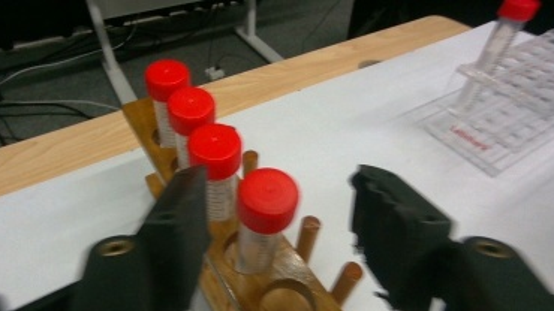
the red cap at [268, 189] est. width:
1.9 centimetres
